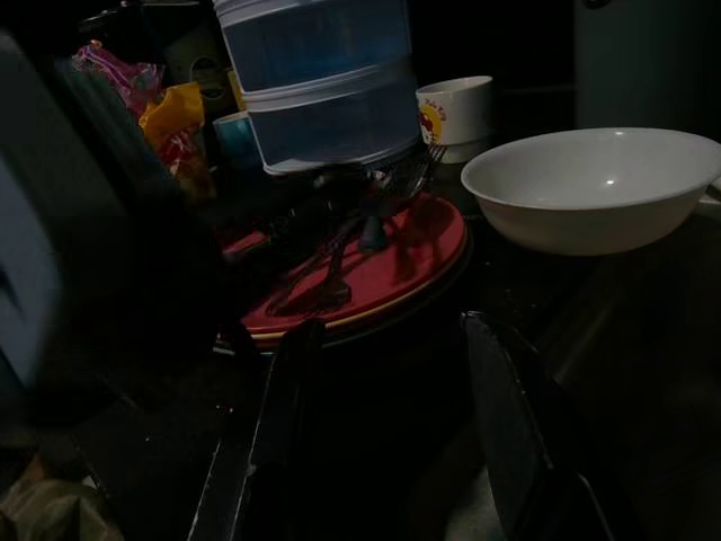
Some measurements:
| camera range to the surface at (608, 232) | 26 centimetres |
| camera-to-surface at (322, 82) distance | 52 centimetres |
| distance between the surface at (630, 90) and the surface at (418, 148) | 27 centimetres |
